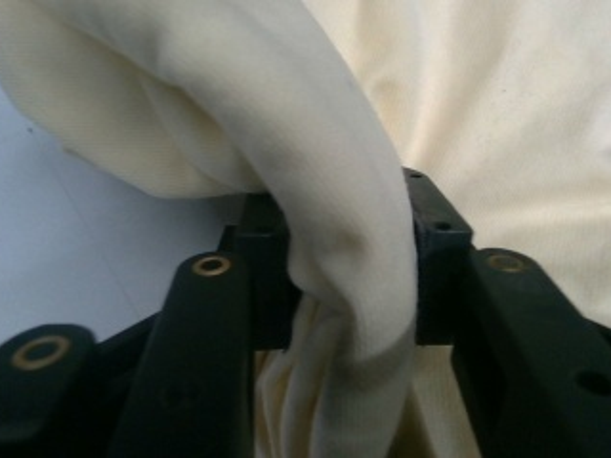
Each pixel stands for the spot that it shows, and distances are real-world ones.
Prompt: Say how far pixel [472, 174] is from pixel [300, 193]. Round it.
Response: About 7 cm.

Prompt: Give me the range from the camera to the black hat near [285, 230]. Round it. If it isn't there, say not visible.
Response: not visible

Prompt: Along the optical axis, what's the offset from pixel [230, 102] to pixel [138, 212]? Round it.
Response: About 4 cm.

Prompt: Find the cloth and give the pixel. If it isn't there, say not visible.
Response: [359, 237]

